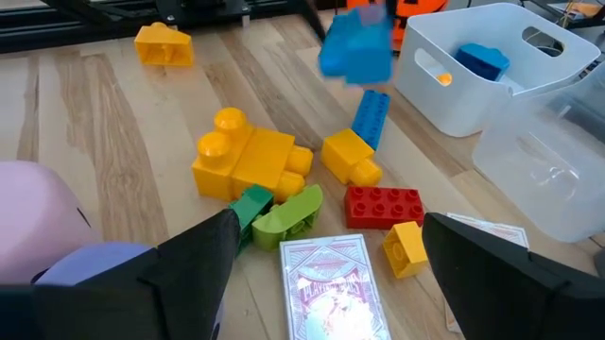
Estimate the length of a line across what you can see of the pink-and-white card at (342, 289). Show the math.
True span ≈ 6.4 cm
Opposite edges: (285, 296), (375, 286)
Span in pixels = √((375 − 285)² + (296 − 286)²) = 91 px
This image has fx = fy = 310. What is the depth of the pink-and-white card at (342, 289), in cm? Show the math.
Distance = focal length × true span ÷ span in pixels = 310 × 6.4 ÷ 91 = 21.8 cm
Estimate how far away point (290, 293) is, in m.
0.210
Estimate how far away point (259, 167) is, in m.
0.259
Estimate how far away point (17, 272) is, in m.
0.154
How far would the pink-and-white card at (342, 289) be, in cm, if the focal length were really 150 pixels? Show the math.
Distance = focal length × true span ÷ span in pixels = 150 × 6.4 ÷ 91 = 10.5 cm
